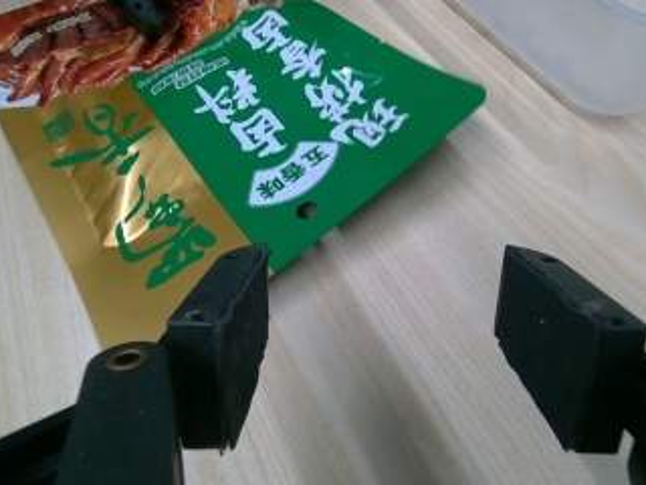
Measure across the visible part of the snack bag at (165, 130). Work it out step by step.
Physical size ~ 16.2 cm
Endpoints: (36, 193), (365, 35)
Apparent size = sqrt((365 - 36)**2 + (193 - 35)**2) = 365 px
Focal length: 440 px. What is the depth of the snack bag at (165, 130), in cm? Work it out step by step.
Depth = focal length * physical size / apparent size = 440 * 16.2 / 365 = 19.5 cm
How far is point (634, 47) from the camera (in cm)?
14.9
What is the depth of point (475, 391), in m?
0.138
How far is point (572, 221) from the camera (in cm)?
16.4
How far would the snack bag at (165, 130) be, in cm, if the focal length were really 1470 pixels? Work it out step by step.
Depth = focal length * physical size / apparent size = 1470 * 16.2 / 365 = 65.2 cm
